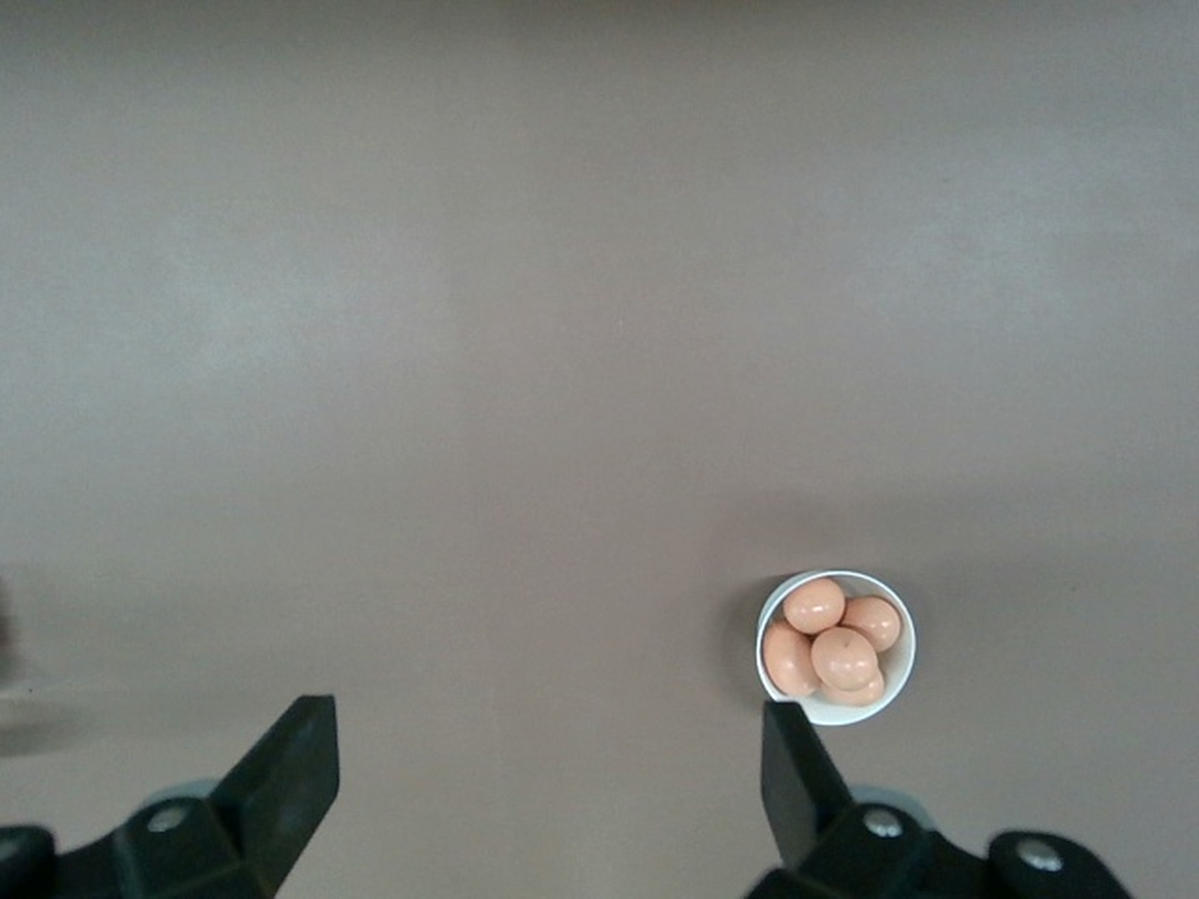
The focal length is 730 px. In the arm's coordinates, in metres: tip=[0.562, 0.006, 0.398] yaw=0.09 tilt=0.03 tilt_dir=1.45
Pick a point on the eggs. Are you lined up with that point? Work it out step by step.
Eggs: at (819, 607)
Where the gripper would land: (581, 487)
Gap right in the picture ≈ 0.172 m
Gap up in the picture ≈ -0.085 m
Picture right, in the arm's axes = (cos(yaw), sin(yaw)) = (cos(0.09), sin(0.09)) = (0.996, 0.090)
Picture up, in the arm's axes = (-sin(yaw), cos(yaw)) = (-0.090, 0.996)
Move = gap right × picture right + gap up × picture up = 0.172 × (0.996, 0.090) + (-0.085) × (-0.090, 0.996) = (0.179, -0.069) m
New position = tip + move = (0.562, 0.006) + (0.179, -0.069) = (0.741, -0.063) m
Distance to move = √(0.179² + (-0.069)²) = 0.192 m
Lined up (within 0.02 m)? 0.192 ≥ 0.02, so no
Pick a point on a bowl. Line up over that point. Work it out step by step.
Bowl: at (767, 656)
Where the gripper would land: (581, 487)
Gap right in the picture ≈ 0.137 m
Gap up in the picture ≈ -0.127 m
Picture right, in the arm's axes = (cos(yaw), sin(yaw)) = (cos(0.09), sin(0.09)) = (0.996, 0.090)
Picture up, in the arm's axes = (-sin(yaw), cos(yaw)) = (-0.090, 0.996)
Move = gap right × picture right + gap up × picture up = 0.137 × (0.996, 0.090) + (-0.127) × (-0.090, 0.996) = (0.148, -0.114) m
New position = tip + move = (0.562, 0.006) + (0.148, -0.114) = (0.710, -0.108) m
Distance to move = √(0.148² + (-0.114)²) = 0.187 m
Lined up to begin with (within 0.02 m)? 0.187 ≥ 0.02, so no
